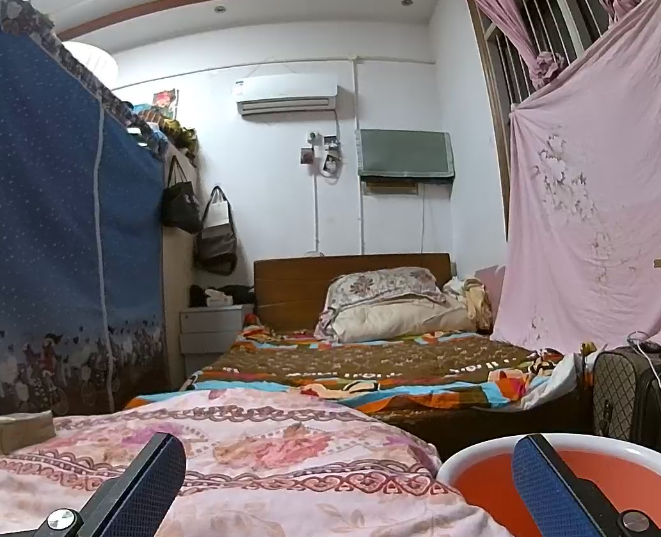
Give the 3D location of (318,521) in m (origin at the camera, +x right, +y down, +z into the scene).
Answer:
(-0.008, 0.149, 0.199)

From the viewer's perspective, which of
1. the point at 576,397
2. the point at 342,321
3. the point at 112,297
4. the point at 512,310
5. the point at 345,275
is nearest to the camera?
the point at 576,397

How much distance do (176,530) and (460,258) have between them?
2.78m

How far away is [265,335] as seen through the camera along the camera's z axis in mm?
2356

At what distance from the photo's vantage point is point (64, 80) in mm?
1061

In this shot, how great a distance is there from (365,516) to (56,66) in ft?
5.06

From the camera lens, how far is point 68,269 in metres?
1.12

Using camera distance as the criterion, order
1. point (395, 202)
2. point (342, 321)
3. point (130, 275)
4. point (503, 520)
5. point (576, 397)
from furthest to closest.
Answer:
point (395, 202) > point (342, 321) > point (130, 275) > point (576, 397) > point (503, 520)

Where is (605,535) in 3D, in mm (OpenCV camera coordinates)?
(54, 50, 49)

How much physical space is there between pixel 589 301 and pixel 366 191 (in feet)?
6.36

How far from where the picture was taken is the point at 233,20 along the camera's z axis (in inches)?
116.05

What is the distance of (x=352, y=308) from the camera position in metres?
2.32

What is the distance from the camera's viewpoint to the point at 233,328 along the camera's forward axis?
7.735 ft

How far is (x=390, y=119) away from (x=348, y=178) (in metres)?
0.62

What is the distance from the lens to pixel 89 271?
4.106 feet

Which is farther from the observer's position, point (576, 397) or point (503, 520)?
point (576, 397)

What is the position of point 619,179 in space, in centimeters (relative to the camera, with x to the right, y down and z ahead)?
(99.6, -35.1, 108.4)

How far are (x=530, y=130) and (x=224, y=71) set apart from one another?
2477 millimetres

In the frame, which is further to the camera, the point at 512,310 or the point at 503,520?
the point at 512,310

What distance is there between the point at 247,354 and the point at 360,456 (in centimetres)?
158.0

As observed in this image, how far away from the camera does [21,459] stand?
0.895ft

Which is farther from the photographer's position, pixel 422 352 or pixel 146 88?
pixel 146 88

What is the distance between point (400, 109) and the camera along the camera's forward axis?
118.02 inches
